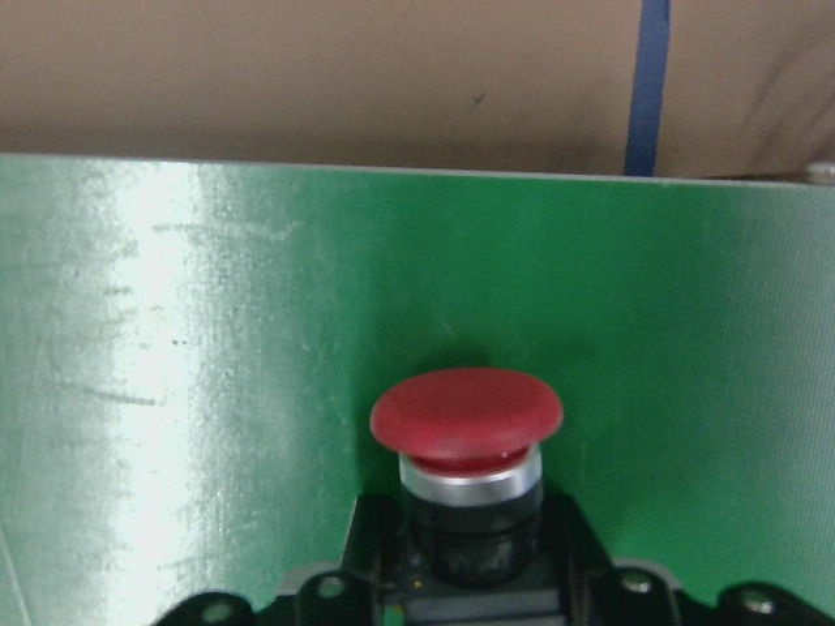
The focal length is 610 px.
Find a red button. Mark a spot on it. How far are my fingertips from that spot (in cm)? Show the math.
Where the fingertips would meet: at (464, 531), depth ≈ 16.0 cm
Red button: at (467, 420), depth ≈ 12.7 cm
Forward = object depth - fingertip depth = 12.7 - 16.0 = -3.3 cm
Right of the fingertips ≈ -0.2 cm
Down from the fingertips ≈ -3.5 cm
Distance = sqrt(forward^2 + right^2 + down^2) = sqrt((-3.3)^2 + (-0.2)^2 + (-3.5)^2) = 4.8 cm
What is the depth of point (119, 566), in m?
0.158
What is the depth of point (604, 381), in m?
0.149
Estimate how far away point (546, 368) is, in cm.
14.8
